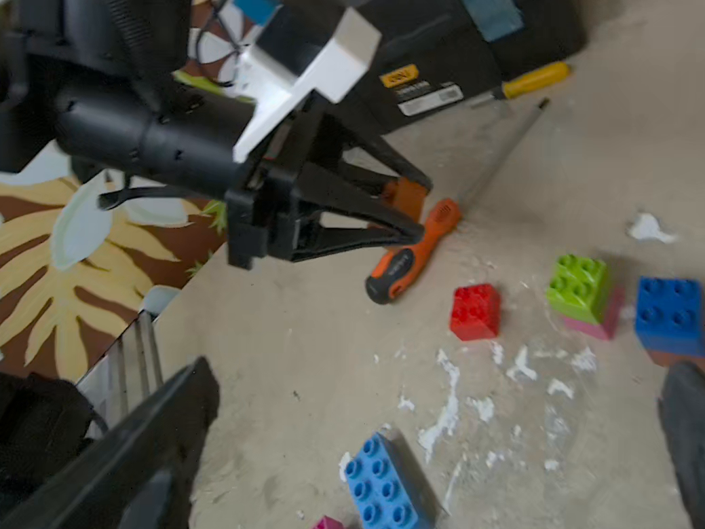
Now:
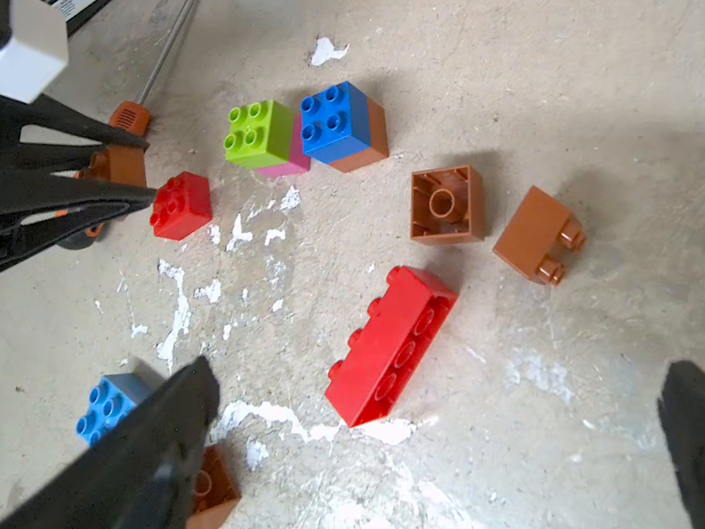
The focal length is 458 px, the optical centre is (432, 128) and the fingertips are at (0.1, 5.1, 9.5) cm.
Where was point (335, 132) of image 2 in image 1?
[679, 329]
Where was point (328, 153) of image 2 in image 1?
[659, 343]
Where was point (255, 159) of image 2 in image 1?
[572, 309]
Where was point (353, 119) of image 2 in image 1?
[700, 324]
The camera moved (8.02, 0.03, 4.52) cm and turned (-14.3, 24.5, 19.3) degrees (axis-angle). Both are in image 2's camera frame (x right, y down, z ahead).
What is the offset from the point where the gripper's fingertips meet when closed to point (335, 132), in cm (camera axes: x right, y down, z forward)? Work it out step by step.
Same point in image 1: (679, 329)
Lens distortion: small
Corrected for the turn = (679, 329) rotated by (14.3, -24.5, -19.3) degrees = (483, 142)
Shift in x = 483 − 335 = 148 px
Pixels from centre = 483 − 432 = 51 px
Depth = (focal length × move right − pixels from centre × move ahead) ÷ shift = (458 × 8.02 − 51 × 4.52) ÷ 148 = (3673.16 − 230.52) ÷ 148 = 3442.64 ÷ 148 = 23.3 cm
Right of the camera = (x − centre x) × depth ÷ focal length = (335 − 432) × 23.3 ÷ 458 = -4.9 cm
Down from the camera = (y − centre y) × depth ÷ focal length = (132 − 128) × 23.3 ÷ 458 = 0.2 cm
From the fingertips = (right, down, depth) − fingertips = (-4.9, 0.2, 23.3) − (0.1, 5.1, 9.5) = (-5.0, -4.9, 13.8) cm
Between the fingers? no
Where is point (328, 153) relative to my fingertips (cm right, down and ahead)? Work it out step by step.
Same point in image 1: (659, 343)
Lens distortion: small
Corrected for the turn = (659, 343) rotated by (14.3, -24.5, -19.3) degrees = (472, 159)
Shift in x = 472 − 328 = 144 px
Pixels from centre = 472 − 432 = 40 px
Depth = (focal length × move right − pixels from centre × move ahead) ÷ shift = (458 × 8.02 − 40 × 4.52) ÷ 144 = (3673.16 − 180.8) ÷ 144 = 3492.36 ÷ 144 = 24.3 cm
Right of the camera = (x − centre x) × depth ÷ focal length = (328 − 432) × 24.3 ÷ 458 = -5.5 cm
Down from the camera = (y − centre y) × depth ÷ focal length = (153 − 128) × 24.3 ÷ 458 = 1.3 cm
From the fingertips = (right, down, depth) − fingertips = (-5.5, 1.3, 24.3) − (0.1, 5.1, 9.5) = (-5.6, -3.8, 14.8) cm
Between the fingers? no
